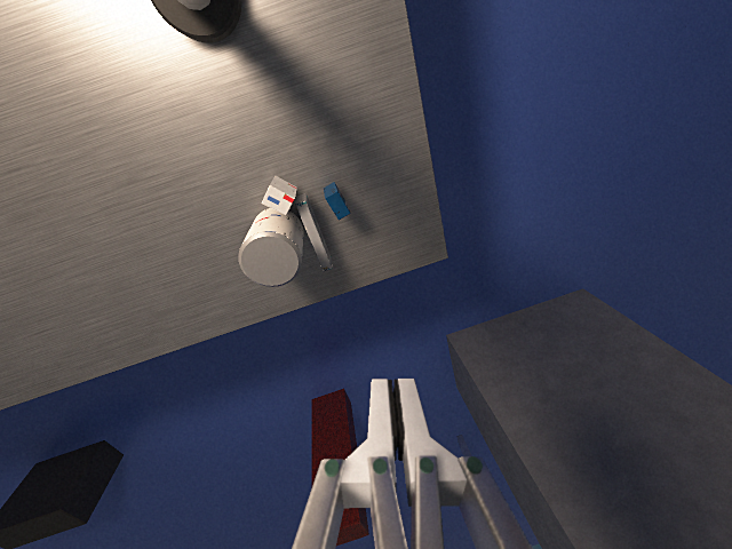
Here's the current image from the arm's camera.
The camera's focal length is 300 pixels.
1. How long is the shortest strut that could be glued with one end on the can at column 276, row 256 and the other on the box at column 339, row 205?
5.5 cm.
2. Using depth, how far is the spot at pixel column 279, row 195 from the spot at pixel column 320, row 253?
10.3 cm.
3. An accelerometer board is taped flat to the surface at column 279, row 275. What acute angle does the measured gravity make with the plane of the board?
90 deg.
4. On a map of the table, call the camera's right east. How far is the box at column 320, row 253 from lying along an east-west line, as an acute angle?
74 deg.
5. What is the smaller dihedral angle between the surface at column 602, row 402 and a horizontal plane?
90 deg.
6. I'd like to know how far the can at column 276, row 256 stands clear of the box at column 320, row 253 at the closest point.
0.8 cm.
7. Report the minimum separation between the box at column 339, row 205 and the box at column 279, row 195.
3.7 cm.
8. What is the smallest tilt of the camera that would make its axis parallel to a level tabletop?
60 deg.
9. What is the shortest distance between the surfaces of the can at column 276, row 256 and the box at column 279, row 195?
1.0 cm.
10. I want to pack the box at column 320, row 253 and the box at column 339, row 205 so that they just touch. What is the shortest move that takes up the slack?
2.6 cm.
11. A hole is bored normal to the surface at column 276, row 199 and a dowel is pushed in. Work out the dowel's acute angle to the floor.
90 deg.
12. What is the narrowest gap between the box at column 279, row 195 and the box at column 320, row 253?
0.5 cm.
